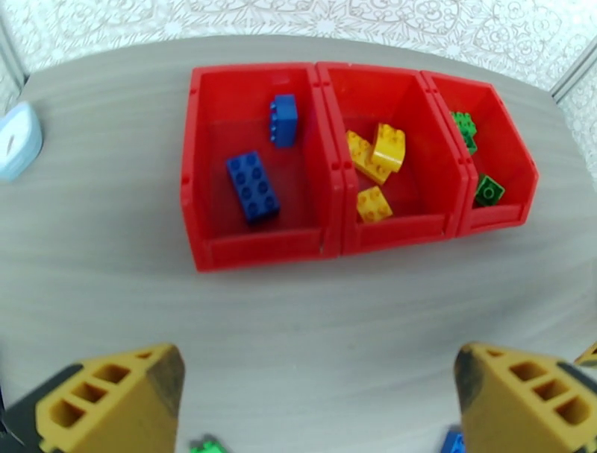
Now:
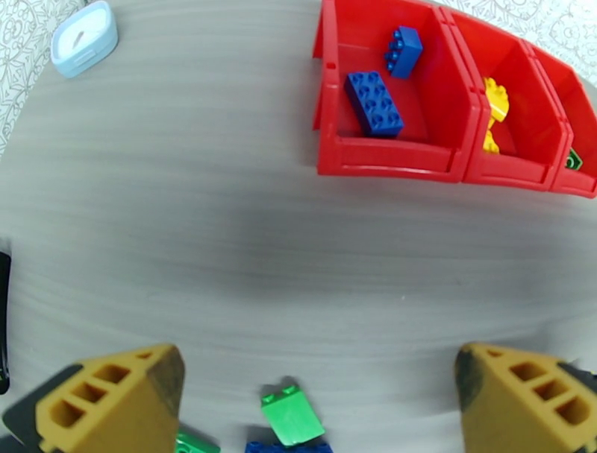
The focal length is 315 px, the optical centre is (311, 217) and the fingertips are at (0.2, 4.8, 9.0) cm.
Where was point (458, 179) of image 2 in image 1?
[336, 253]
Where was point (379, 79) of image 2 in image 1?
[256, 160]
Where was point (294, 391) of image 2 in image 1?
[211, 445]
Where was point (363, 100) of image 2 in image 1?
[239, 188]
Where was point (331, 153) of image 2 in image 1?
[202, 255]
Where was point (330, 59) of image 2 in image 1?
[185, 173]
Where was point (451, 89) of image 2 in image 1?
[319, 165]
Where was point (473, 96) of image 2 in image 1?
[336, 174]
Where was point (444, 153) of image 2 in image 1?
[314, 233]
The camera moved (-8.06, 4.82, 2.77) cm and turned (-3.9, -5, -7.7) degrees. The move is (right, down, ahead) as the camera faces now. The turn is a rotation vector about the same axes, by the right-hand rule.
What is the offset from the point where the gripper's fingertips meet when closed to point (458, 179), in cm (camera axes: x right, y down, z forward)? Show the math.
Match in image 1: (336, 253)
Lens distortion: too large to triangulate
Depth by eye ≈ 23.3 cm
Right of the camera ≈ 11.9 cm
Down from the camera ≈ -3.1 cm
Offset = (right, down, depth) - fingertips = (11.9, -3.1, 23.3) - (0.2, 4.8, 9.0) = (11.7, -7.9, 14.3) cm
Would closing now pinch that exact spot? no
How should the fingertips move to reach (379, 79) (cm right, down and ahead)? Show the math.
Match in image 1: (256, 160)
Lens distortion: too large to triangulate
Depth by eye ≈ 26.5 cm
Right of the camera ≈ 6.3 cm
Down from the camera ≈ -12.8 cm
Offset = (right, down, depth) - fingertips = (6.3, -12.8, 26.5) - (0.2, 4.8, 9.0) = (6.1, -17.6, 17.5) cm
Would closing now pinch that exact spot? no
